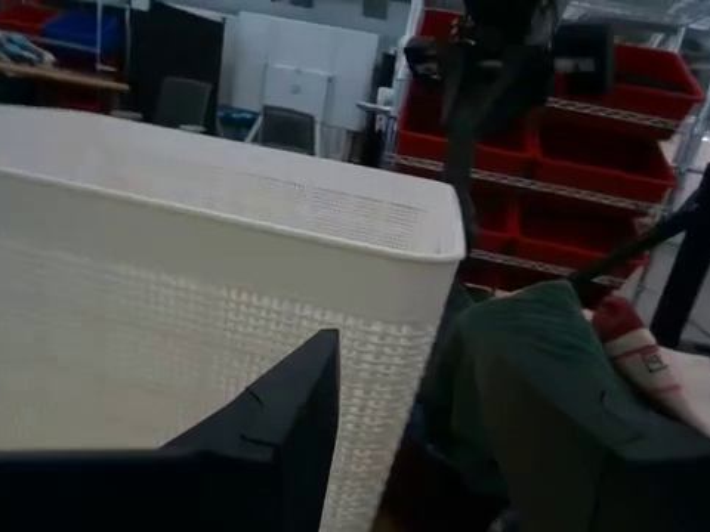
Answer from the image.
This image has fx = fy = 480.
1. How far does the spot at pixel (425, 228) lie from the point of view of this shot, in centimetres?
~42.9 cm
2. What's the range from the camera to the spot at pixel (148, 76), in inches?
~160.1 in
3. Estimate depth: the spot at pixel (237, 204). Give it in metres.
~0.456 m
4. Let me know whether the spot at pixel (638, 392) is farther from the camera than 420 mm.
no
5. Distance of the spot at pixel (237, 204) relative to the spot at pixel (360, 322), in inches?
~12.9 in
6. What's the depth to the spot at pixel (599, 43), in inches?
~14.8 in
